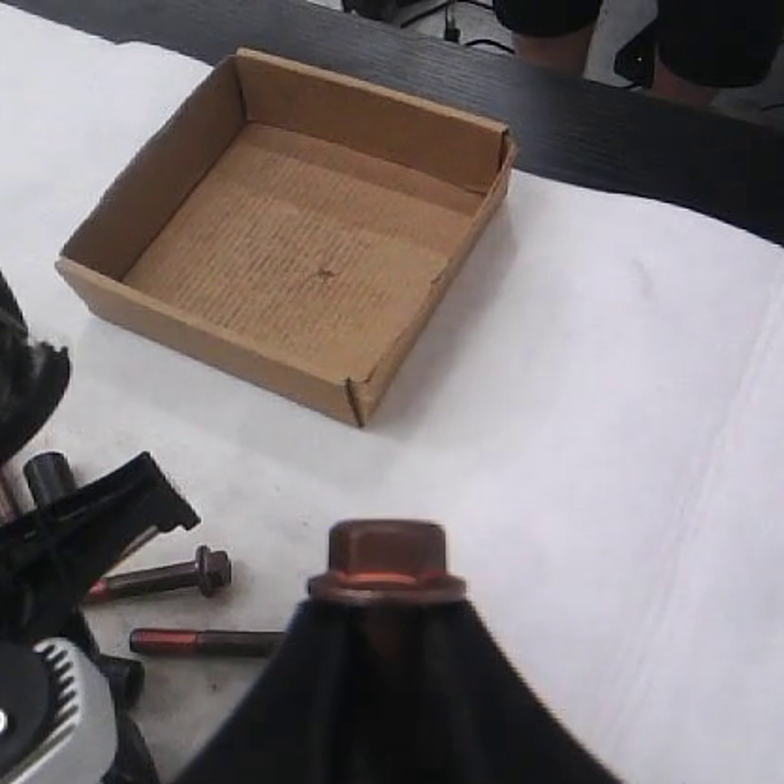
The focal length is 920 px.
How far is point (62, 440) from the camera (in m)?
0.410
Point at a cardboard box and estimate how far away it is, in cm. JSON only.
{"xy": [282, 375], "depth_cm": 38.9}
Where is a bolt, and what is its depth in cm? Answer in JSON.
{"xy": [388, 559], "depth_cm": 11.3}
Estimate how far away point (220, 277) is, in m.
0.447
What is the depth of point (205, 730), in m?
0.344
